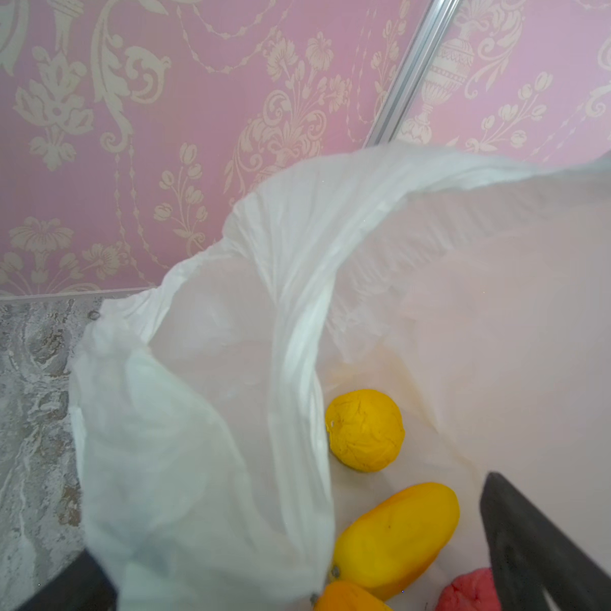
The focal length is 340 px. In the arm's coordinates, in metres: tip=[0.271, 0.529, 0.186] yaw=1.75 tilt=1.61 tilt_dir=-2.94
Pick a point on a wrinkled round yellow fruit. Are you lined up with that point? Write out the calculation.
Wrinkled round yellow fruit: at (364, 421)
Where the gripper would land if lowered vertically: below the picture
Error right in the picture: about 0.071 m
Error up in the picture: about 0.150 m
Picture right, in the arm's axes = (cos(yaw), sin(yaw)) = (cos(1.75), sin(1.75)) = (-0.178, 0.984)
Picture up, in the arm's axes = (-sin(yaw), cos(yaw)) = (-0.984, -0.178)
Move = error right * picture right + error up * picture up = 0.071 * (-0.178, 0.984) + 0.150 * (-0.984, -0.178) = (-0.160, 0.043) m
New position = tip + move = (0.271, 0.529) + (-0.160, 0.043) = (0.111, 0.572) m
Distance to move = sqrt((-0.160)^2 + 0.043^2) = 0.166 m
Lined up (within 0.02 m)? 0.166 >= 0.02, so no
